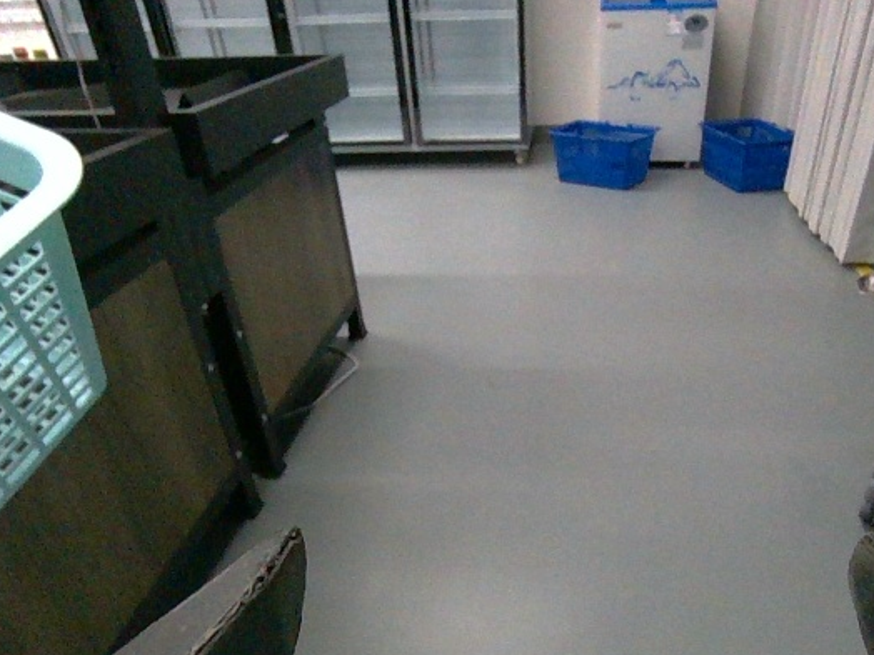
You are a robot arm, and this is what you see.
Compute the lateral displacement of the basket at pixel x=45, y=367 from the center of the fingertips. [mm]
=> 267 millimetres left
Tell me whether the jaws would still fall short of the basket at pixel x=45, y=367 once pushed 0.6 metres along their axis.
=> no
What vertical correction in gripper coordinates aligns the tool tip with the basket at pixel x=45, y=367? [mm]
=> 91 millimetres down
